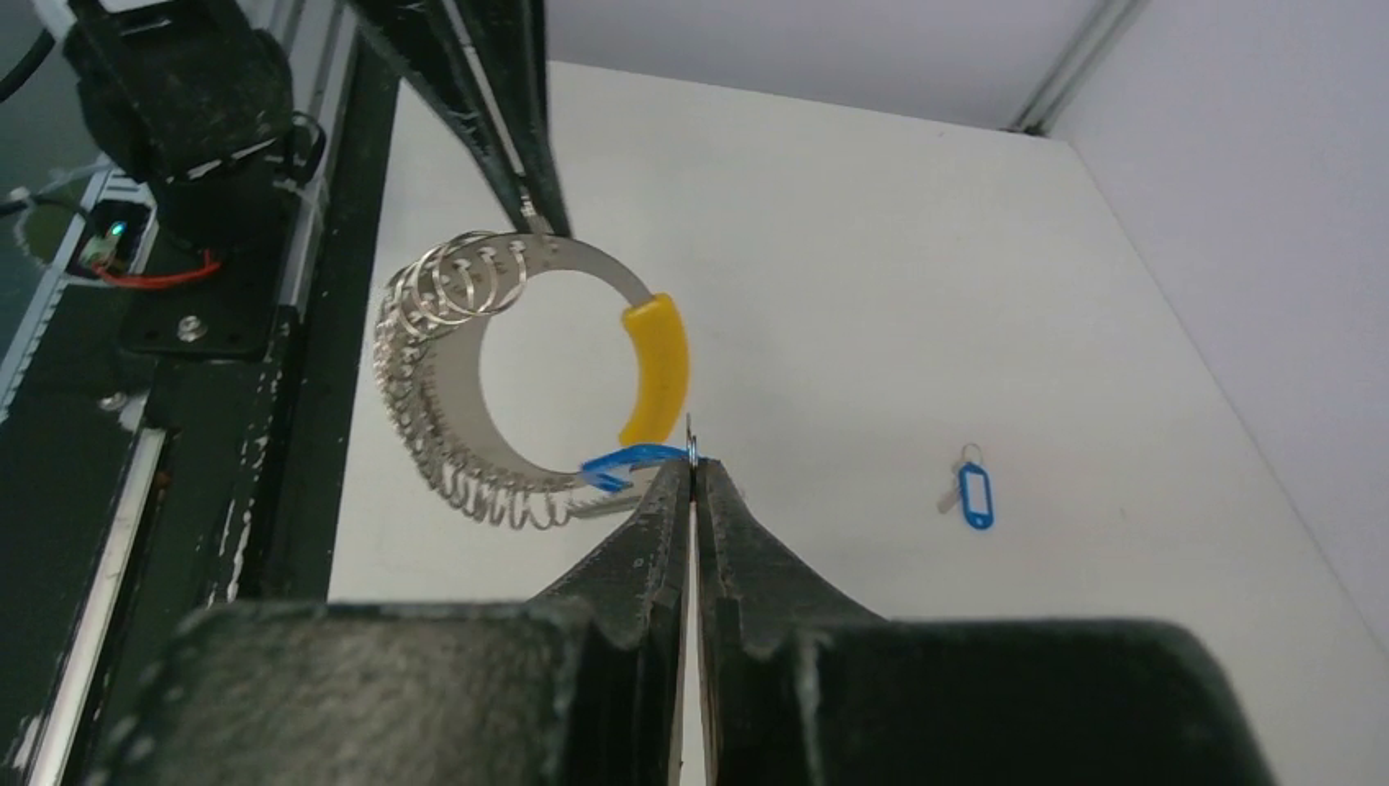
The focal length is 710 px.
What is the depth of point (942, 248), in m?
0.63
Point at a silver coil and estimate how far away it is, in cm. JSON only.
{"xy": [461, 285], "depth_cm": 18.8}
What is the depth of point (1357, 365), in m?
0.53
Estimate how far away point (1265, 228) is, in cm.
58.8
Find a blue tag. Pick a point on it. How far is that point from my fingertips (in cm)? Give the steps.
Where the fingertips would meet: pixel (691, 474), depth ~ 14.9 cm
Blue tag: pixel (977, 490), depth ~ 48.7 cm
Forward = object depth - fingertip depth = 48.7 - 14.9 = 33.8 cm
Right of the fingertips ~ 19.3 cm
Down from the fingertips ~ 5.0 cm
Distance = sqrt(forward**2 + right**2 + down**2) = sqrt(33.8**2 + 19.3**2 + 5.0**2) = 39.2 cm
